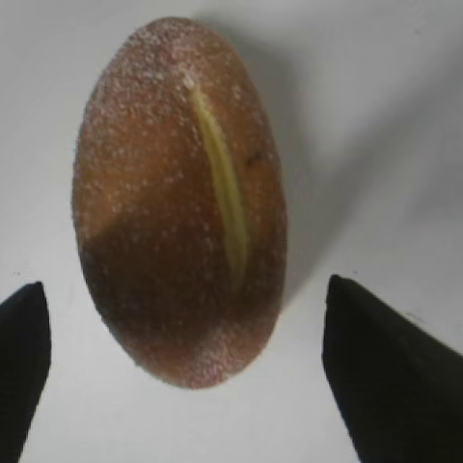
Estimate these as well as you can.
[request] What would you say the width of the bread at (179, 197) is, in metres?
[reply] 0.059 metres
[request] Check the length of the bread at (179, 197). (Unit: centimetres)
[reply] 11.0 centimetres
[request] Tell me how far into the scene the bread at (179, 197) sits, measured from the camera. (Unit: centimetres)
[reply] 11.9 centimetres
